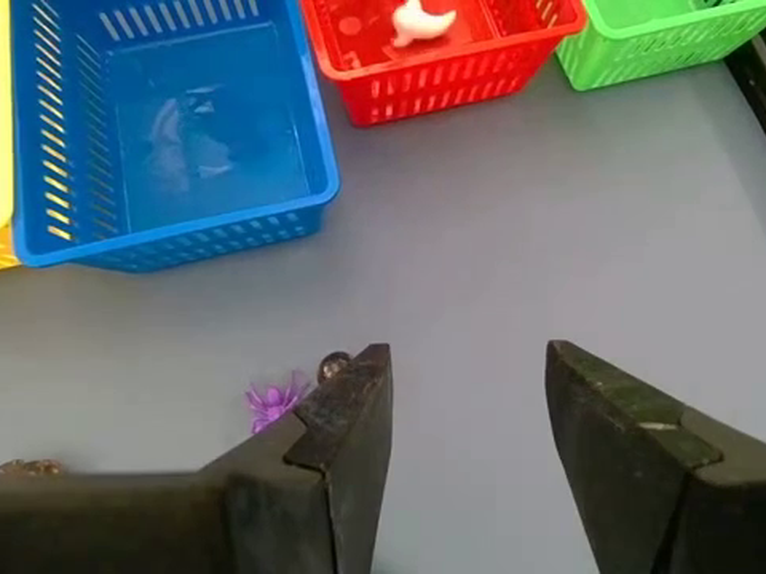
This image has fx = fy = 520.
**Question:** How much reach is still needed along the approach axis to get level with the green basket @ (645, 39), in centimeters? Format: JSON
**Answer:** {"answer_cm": 15.2}

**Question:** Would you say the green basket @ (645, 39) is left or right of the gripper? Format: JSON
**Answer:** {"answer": "right"}

